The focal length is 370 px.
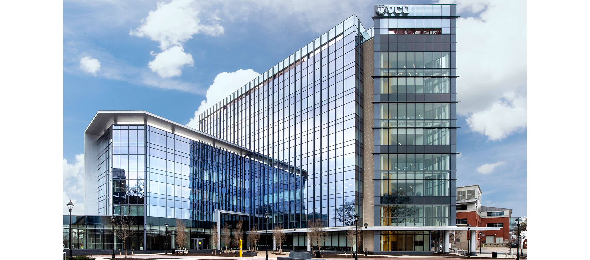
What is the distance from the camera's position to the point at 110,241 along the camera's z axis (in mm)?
48719

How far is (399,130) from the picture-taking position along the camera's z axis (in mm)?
50875

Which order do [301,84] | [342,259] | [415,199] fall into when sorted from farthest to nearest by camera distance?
[301,84]
[415,199]
[342,259]

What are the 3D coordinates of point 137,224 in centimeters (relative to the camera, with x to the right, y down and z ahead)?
(-2131, 1276, 5047)

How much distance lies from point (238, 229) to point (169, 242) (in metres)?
13.8

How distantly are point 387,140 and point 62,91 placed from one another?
46.1m

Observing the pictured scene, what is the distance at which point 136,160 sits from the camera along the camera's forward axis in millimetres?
52344

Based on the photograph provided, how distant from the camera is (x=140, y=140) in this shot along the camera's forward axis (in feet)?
174

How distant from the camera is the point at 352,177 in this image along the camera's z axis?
5147 centimetres

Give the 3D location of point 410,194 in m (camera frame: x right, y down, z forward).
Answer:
(15.30, 8.59, 49.34)

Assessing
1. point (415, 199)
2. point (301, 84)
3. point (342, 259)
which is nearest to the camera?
point (342, 259)

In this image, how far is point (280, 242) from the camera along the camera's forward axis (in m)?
53.5

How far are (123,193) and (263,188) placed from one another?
23.4 m

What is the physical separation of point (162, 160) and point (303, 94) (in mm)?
24246

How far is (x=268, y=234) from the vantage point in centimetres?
6519

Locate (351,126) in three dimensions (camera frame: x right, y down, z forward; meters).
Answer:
(8.01, -0.47, 52.50)

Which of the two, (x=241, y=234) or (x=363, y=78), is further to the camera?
(x=241, y=234)

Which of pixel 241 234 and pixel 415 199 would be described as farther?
pixel 241 234

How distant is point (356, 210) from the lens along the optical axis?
50.5 m

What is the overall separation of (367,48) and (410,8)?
8.17 m

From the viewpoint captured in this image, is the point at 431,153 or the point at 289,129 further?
the point at 289,129

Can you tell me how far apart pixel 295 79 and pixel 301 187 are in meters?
18.3

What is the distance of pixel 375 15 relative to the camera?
5366cm
